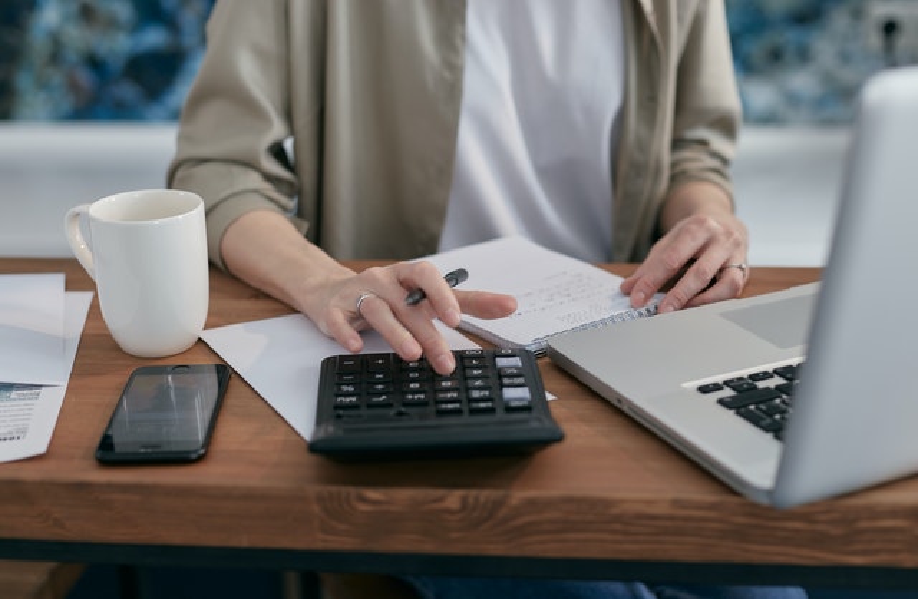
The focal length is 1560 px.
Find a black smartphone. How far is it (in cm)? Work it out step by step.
Position in the image: (165, 414)
Edge pixels: (98, 459), (230, 370)
Apparent span = √((230 − 98)² + (459 − 370)²) = 159 px
Physical span ≈ 10.0 cm
Distance = focal length × physical span / apparent span = 1560 × 10.0 / 159 = 98.1 cm
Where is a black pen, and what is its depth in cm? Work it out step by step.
Position in the image: (446, 277)
Edge pixels: (405, 301), (468, 271)
Apparent span = √((468 − 405)² + (301 − 271)²) = 70 px
Physical span ≈ 4.9 cm
Distance = focal length × physical span / apparent span = 1560 × 4.9 / 70 = 109.2 cm
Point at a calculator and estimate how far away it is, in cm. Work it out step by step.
Position in the image: (432, 406)
Edge pixels: (317, 409), (547, 403)
Apparent span = √((547 − 317)² + (409 − 403)²) = 230 px
Physical span ≈ 13.8 cm
Distance = focal length × physical span / apparent span = 1560 × 13.8 / 230 = 93.6 cm
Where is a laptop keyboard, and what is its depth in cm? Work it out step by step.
Position in the image: (758, 396)
Edge pixels: (697, 390), (792, 397)
Apparent span = √((792 − 697)² + (397 − 390)²) = 95 px
Physical span ≈ 5.8 cm
Distance = focal length × physical span / apparent span = 1560 × 5.8 / 95 = 95.2 cm
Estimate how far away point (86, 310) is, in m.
1.16
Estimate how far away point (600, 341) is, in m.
1.06
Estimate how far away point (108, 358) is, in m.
1.07
